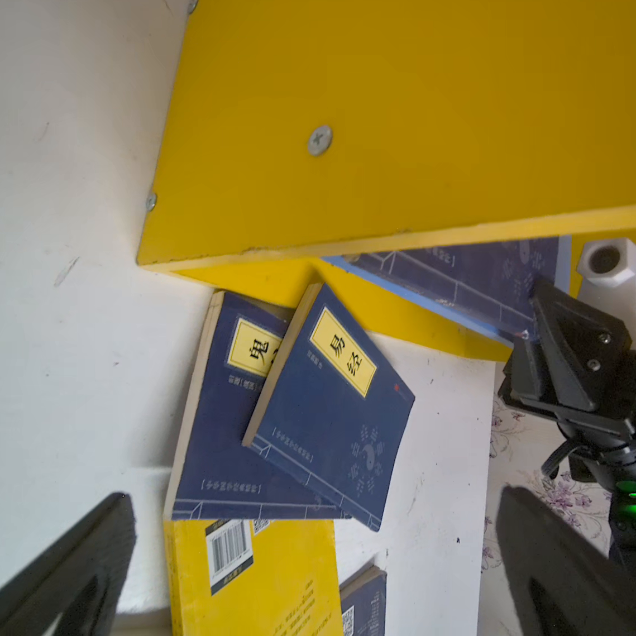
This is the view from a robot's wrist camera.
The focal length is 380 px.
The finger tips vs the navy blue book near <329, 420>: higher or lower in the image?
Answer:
In the image, the finger tips appear lower than the navy blue book near <329, 420>.
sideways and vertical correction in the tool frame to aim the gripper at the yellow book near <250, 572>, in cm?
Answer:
You'd move 4.5 centimetres left and 18.4 centimetres down.
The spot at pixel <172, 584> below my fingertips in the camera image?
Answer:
Yes.
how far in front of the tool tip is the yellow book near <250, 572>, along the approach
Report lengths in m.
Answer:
Still 0.090 metres.
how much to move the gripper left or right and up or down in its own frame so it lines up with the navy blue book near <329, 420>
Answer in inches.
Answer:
Shift 0.4 inches right and 5.3 inches down.
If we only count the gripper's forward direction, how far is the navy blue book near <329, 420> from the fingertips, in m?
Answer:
Looks like 0.171 metres.
